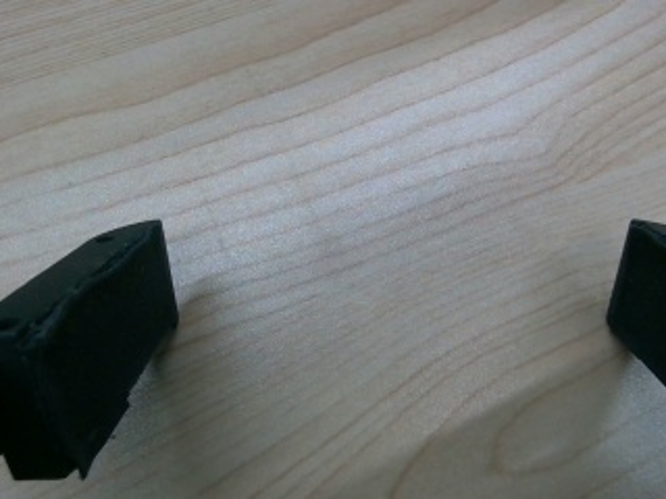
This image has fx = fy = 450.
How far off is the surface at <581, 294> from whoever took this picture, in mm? 101 mm
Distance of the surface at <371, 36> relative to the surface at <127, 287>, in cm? 10.0 cm
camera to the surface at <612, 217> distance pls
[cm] 10.8 cm
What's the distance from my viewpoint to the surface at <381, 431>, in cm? 9.3 cm
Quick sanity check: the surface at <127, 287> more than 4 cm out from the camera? yes
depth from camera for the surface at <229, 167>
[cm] 11.7 cm
